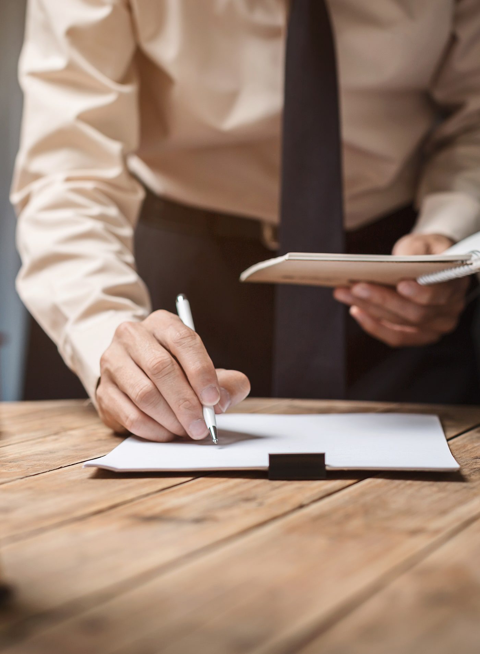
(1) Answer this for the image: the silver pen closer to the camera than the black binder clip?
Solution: no
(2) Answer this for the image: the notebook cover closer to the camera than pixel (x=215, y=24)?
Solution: yes
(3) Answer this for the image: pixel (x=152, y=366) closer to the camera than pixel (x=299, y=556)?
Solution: no
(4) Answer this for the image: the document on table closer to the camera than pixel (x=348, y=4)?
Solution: yes
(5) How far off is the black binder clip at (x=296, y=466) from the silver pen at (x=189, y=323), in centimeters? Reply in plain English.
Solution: The silver pen at (x=189, y=323) and the black binder clip at (x=296, y=466) are 21.6 cm apart.
